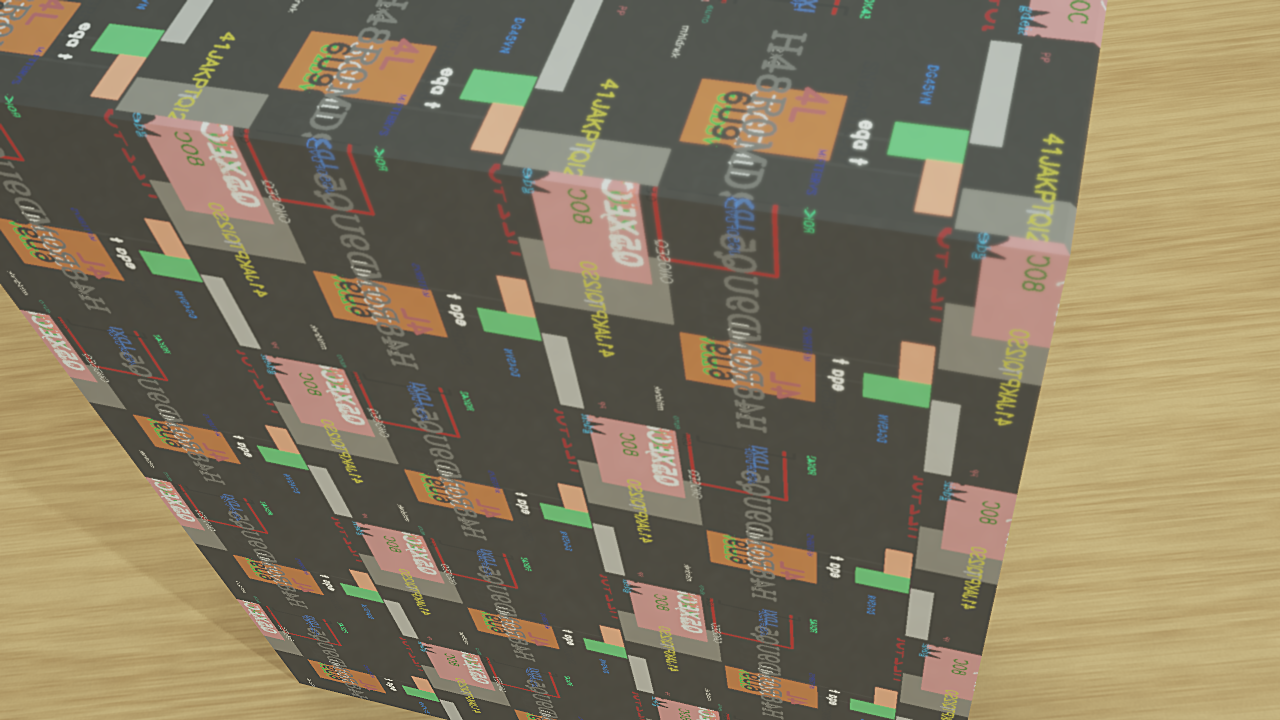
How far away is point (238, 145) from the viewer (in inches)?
6.86

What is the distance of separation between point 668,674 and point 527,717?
5.8 centimetres

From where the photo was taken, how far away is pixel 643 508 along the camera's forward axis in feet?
0.729

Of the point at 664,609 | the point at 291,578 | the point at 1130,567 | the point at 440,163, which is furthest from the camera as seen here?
the point at 1130,567

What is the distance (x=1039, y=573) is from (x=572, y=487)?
6.59 inches

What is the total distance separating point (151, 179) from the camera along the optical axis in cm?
18.6

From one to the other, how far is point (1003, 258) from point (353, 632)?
0.652 ft

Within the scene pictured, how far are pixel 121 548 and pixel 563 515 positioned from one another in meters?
0.195

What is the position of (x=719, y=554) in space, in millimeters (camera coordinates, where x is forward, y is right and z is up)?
(228, 13, -31)

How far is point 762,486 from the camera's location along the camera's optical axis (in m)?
0.206

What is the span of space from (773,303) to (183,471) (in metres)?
0.139

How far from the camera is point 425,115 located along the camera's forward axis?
0.559 feet

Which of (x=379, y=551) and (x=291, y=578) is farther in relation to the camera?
(x=291, y=578)

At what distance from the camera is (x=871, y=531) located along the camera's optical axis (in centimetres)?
20.8

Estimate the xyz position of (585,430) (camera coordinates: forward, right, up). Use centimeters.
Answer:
(20.7, -0.8, -1.0)

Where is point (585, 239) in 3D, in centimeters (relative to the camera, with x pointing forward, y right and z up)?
(17.0, -0.7, 1.5)

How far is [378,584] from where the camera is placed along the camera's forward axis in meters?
0.280

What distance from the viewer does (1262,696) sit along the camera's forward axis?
1.058ft

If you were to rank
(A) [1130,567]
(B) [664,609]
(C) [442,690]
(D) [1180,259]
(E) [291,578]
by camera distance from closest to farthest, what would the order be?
(B) [664,609]
(E) [291,578]
(C) [442,690]
(A) [1130,567]
(D) [1180,259]

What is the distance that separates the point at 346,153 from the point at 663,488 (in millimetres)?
75

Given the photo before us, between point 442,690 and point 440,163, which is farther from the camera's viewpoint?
point 442,690

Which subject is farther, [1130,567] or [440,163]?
[1130,567]

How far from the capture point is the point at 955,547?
0.205 meters
